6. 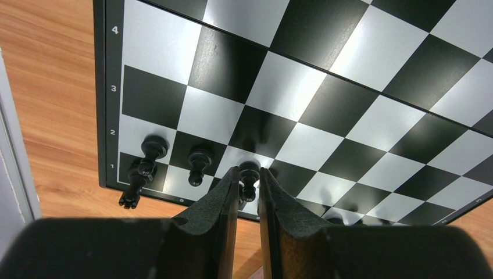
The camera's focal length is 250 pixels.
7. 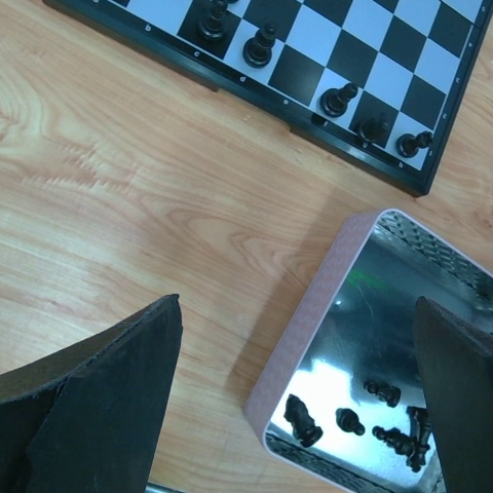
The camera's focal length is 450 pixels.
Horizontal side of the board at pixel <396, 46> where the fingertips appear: left
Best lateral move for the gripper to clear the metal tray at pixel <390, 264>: left.
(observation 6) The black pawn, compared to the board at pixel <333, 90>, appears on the left side in the image.
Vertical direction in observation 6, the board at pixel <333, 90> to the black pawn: down.
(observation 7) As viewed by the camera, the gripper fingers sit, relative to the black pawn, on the left.
